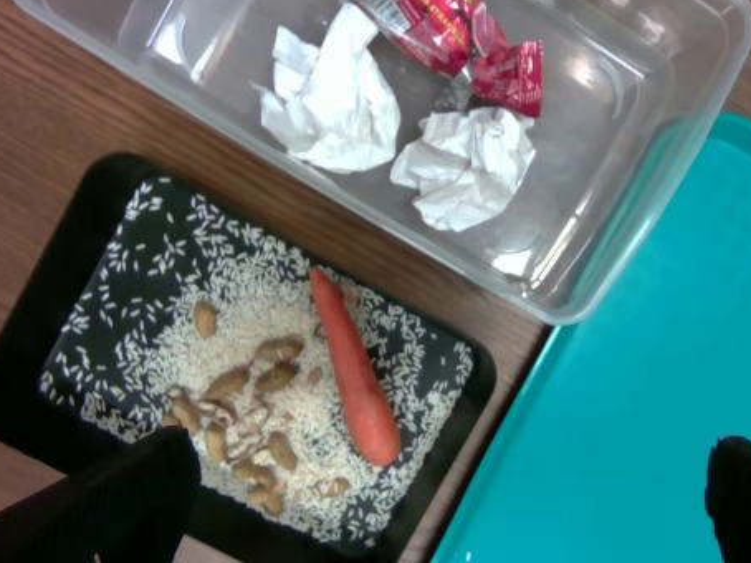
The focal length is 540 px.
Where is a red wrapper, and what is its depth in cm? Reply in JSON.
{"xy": [422, 0], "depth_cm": 31.7}
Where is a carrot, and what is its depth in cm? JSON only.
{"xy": [371, 416], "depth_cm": 32.9}
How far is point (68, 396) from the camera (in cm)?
34.6
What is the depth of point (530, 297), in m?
0.35
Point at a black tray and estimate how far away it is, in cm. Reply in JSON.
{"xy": [14, 414], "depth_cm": 34.3}
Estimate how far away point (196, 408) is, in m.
0.35
